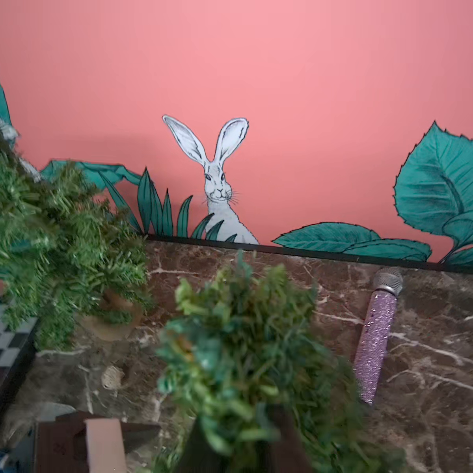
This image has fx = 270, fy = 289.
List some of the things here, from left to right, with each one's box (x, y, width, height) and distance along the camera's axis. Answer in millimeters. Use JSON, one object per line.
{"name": "beige seashell", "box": [101, 365, 23, 26], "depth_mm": 465}
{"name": "pink glitter microphone", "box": [353, 268, 50, 136], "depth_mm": 488}

